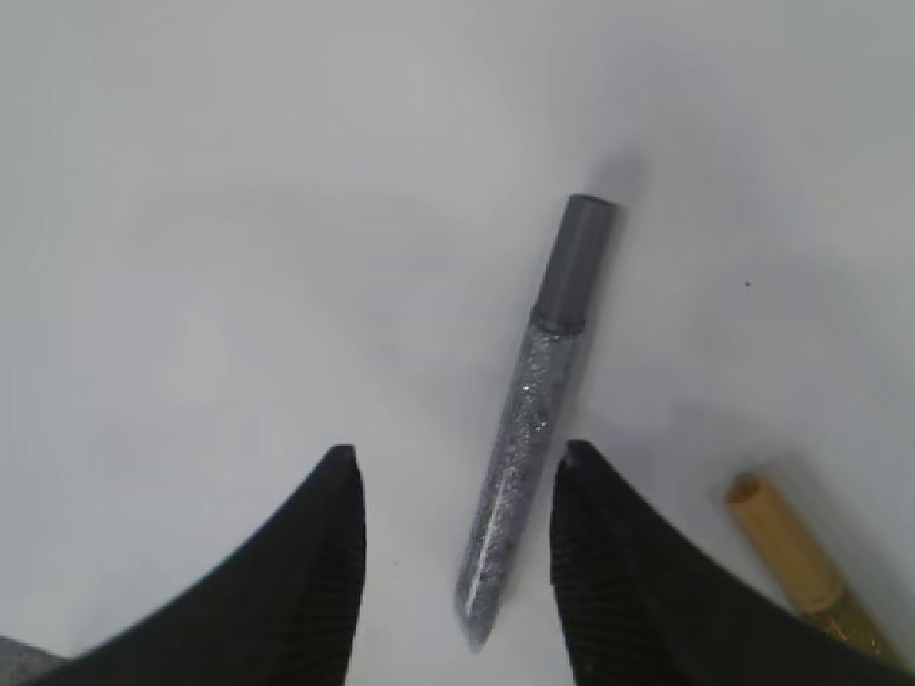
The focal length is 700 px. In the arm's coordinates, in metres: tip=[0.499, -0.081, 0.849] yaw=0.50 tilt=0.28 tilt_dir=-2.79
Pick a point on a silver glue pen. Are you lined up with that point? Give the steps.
Silver glue pen: at (554, 332)
Spot straight below the gripper: (515, 329)
Error right in the picture ≈ 0.010 m
Error up in the picture ≈ 0.005 m
Picture right, in the arm's axes = (cos(yaw), sin(yaw)) = (cos(0.50), sin(0.50)) = (0.878, 0.479)
Picture up, in the arm's axes = (-sin(yaw), cos(yaw)) = (-0.479, 0.878)
Move = error right × picture right + error up × picture up = 0.010 × (0.878, 0.479) + 0.005 × (-0.479, 0.878) = (0.006, 0.009) m
Goal = tip + move = (0.499, -0.081) + (0.006, 0.009) = (0.505, -0.072) m
Length of the move = √(0.006² + 0.009²) = 0.011 m
Lined up (within 0.02 m)? 0.011 < 0.02, so yes
